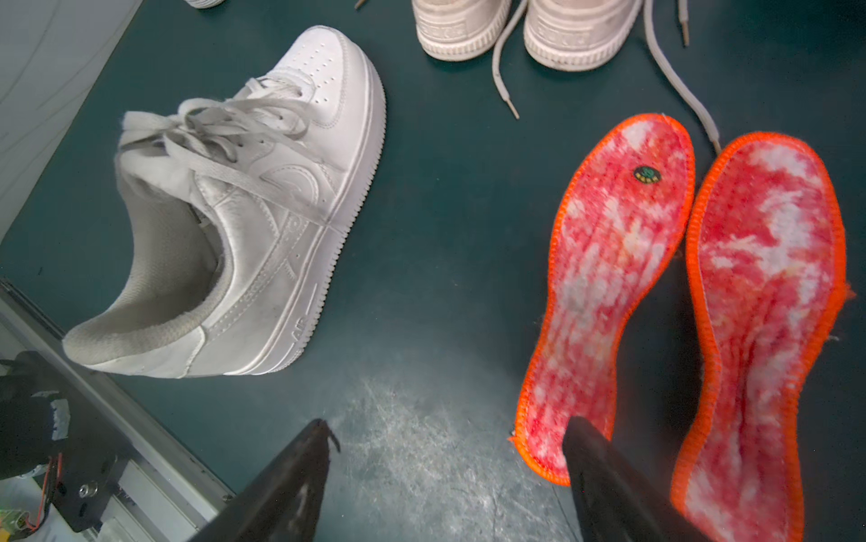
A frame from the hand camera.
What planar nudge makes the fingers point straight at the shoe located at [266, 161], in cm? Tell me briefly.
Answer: Shift it 12.0 cm to the left and 5.7 cm up.
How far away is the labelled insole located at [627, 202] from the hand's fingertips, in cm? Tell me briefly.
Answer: Roughly 19.5 cm.
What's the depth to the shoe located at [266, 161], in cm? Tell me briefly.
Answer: Estimated at 20.1 cm.
